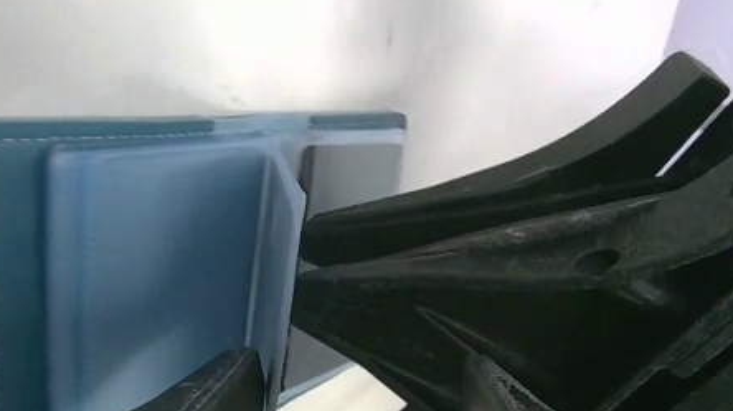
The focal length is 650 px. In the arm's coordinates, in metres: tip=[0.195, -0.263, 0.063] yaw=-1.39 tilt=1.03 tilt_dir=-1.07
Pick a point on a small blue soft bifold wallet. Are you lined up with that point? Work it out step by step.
Small blue soft bifold wallet: at (2, 302)
Spot straight below the gripper: (207, 292)
Gap right in the image ≈ -0.047 m
Gap up in the image ≈ 0.023 m
Image right, in the arm's axes = (cos(yaw), sin(yaw)) = (cos(-1.39), sin(-1.39)) = (0.180, -0.984)
Image up, in the arm's axes = (-sin(yaw), cos(yaw)) = (0.984, 0.180)
Move = gap right × image right + gap up × image up = -0.047 × (0.180, -0.984) + 0.023 × (0.984, 0.180) = (0.014, 0.050) m
Target = tip + move = (0.195, -0.263) + (0.014, 0.050) = (0.209, -0.213) m
Length of the move = √(0.014² + 0.050²) = 0.052 m
Lined up (within 0.02 m)? 0.052 ≥ 0.02, so no
